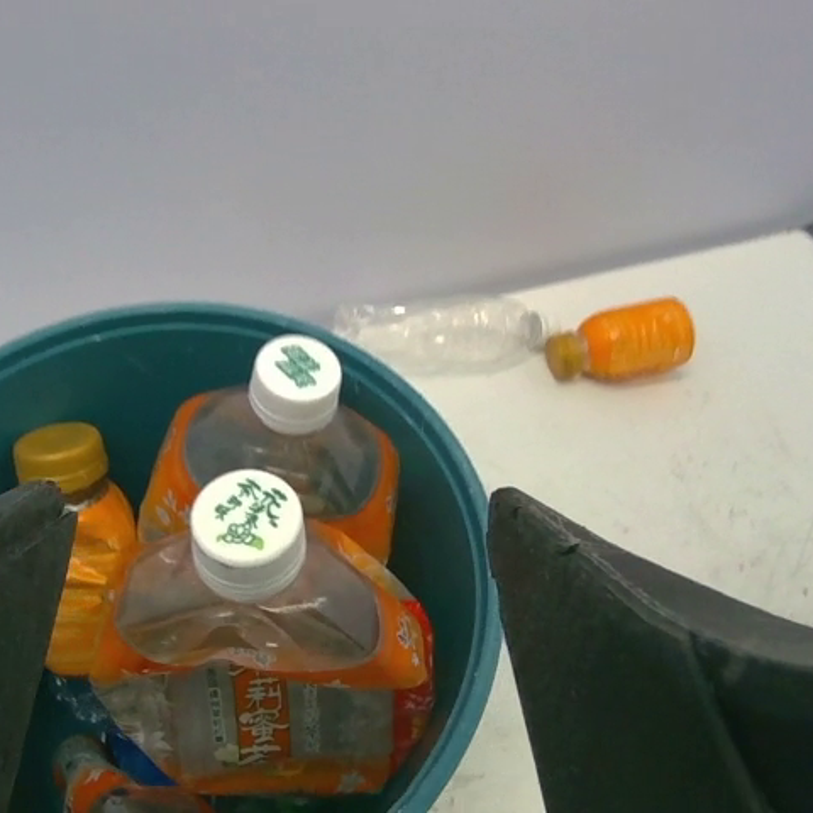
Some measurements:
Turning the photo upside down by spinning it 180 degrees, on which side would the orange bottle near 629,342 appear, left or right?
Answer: left
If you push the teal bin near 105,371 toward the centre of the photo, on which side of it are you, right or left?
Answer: left
